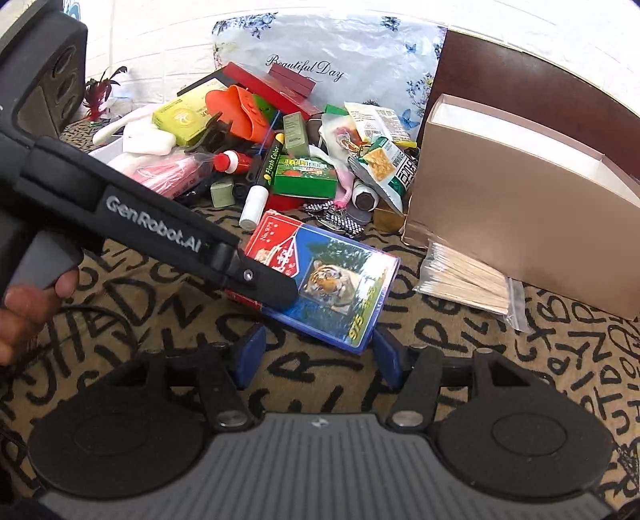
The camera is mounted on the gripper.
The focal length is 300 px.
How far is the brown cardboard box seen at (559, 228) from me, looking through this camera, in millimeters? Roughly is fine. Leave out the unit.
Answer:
187
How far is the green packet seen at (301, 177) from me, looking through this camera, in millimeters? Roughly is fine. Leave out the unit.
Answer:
266
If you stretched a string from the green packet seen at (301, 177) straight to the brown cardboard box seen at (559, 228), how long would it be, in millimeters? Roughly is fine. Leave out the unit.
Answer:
233
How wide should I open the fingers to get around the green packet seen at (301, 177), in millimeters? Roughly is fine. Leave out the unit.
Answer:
58
